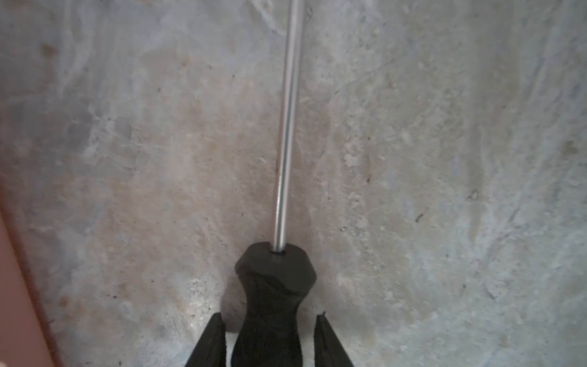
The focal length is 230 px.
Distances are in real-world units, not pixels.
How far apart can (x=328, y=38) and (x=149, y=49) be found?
6.6 cm

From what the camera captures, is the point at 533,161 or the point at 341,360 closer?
the point at 341,360

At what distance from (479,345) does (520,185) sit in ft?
0.233

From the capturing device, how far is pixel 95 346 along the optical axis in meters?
0.093

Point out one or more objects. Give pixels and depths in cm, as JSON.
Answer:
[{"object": "screwdriver", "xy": [274, 286], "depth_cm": 7.7}]

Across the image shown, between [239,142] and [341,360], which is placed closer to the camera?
[341,360]

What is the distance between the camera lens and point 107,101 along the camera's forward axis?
0.272 feet

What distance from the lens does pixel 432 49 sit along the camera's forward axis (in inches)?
3.58

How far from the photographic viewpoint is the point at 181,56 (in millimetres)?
83

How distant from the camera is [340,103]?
0.090m

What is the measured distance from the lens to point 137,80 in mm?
83

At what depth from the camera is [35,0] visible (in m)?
0.077

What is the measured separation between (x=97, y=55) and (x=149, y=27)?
0.070 feet

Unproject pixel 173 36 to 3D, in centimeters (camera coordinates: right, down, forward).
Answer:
(-4.4, -5.0, 8.2)

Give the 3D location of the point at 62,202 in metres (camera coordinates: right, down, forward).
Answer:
(-0.092, 0.007, 0.085)

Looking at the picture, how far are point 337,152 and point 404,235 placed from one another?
4.4 centimetres

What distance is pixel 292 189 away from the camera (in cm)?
9.3
